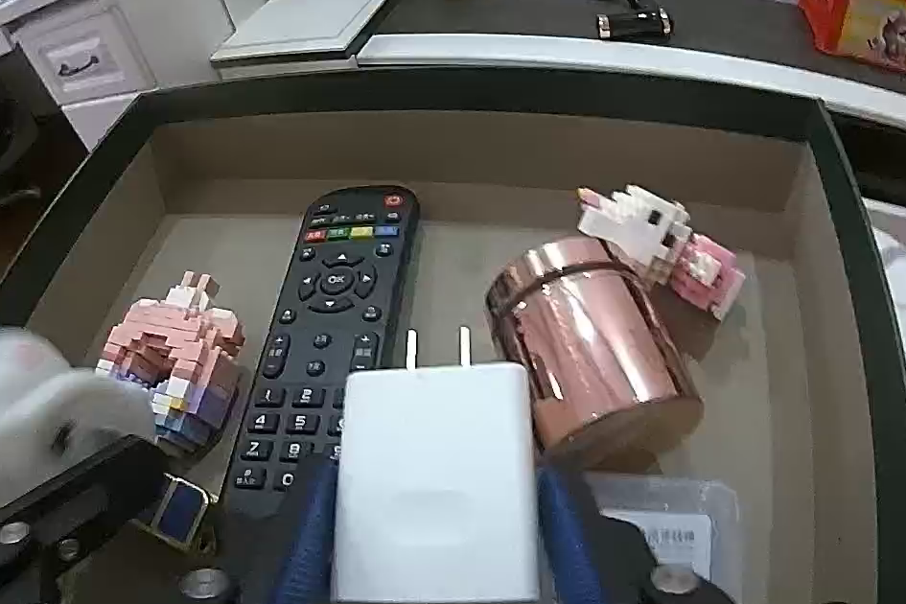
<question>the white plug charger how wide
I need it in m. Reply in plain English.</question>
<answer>About 0.038 meters across.</answer>
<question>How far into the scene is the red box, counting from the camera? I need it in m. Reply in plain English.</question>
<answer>Depth: 0.716 meters.</answer>
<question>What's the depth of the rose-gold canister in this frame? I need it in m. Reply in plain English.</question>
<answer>0.142 meters from the camera.</answer>
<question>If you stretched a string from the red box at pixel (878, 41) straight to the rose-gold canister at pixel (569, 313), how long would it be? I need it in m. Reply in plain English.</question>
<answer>That's roughly 1.051 meters.</answer>
